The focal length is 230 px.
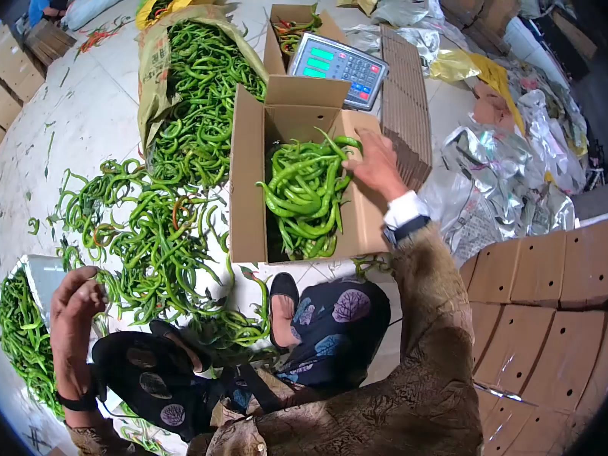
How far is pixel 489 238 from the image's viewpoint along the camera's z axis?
2.213 ft

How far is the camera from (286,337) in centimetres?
61.2

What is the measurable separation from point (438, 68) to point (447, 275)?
1.483 meters

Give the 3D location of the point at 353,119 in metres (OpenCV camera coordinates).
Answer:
(0.122, -0.260, 0.514)

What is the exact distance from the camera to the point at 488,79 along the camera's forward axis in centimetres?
124.0

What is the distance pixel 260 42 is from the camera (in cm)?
88.7

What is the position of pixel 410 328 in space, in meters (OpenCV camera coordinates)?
(0.154, 0.147, 0.291)

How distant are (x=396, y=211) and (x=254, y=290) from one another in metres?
0.533

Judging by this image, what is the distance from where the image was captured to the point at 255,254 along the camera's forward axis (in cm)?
40.1

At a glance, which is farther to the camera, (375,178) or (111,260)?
(111,260)

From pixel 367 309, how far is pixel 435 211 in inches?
25.03

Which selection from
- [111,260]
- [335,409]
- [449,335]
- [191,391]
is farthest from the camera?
[111,260]

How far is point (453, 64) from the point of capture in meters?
0.983

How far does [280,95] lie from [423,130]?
14.10 inches

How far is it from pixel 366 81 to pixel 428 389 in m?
0.644

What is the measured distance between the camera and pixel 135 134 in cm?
73.2

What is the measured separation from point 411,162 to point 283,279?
1.699 feet

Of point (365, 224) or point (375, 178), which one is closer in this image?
point (375, 178)

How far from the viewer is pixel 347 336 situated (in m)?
0.340

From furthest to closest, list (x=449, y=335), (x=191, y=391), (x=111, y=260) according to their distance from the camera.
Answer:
1. (x=111, y=260)
2. (x=191, y=391)
3. (x=449, y=335)

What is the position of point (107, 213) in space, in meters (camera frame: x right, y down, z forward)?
(-0.720, -0.039, 0.633)

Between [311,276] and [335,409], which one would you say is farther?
[311,276]

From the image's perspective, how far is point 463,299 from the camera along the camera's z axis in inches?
9.91
